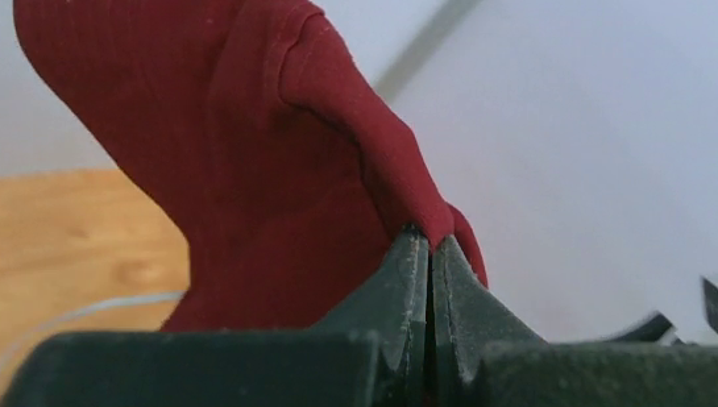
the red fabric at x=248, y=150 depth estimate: 166 mm.
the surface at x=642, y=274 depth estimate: 751 mm.
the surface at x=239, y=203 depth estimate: 176 mm.
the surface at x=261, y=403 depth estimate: 34 mm.
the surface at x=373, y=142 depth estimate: 140 mm.
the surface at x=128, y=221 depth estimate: 736 mm.
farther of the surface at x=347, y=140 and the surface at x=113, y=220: The surface at x=113, y=220.
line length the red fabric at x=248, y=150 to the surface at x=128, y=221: 622 mm.
